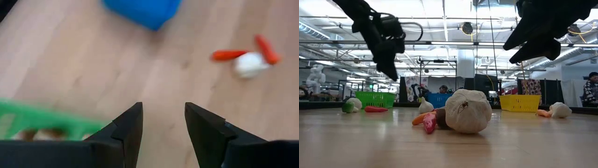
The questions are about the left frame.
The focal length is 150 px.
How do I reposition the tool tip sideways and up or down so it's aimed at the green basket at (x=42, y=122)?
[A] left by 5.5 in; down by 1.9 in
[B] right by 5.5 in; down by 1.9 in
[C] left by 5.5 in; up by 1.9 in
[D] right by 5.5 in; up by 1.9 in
[A] left by 5.5 in; down by 1.9 in
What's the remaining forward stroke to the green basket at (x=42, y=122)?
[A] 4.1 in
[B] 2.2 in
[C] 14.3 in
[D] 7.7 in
[B] 2.2 in
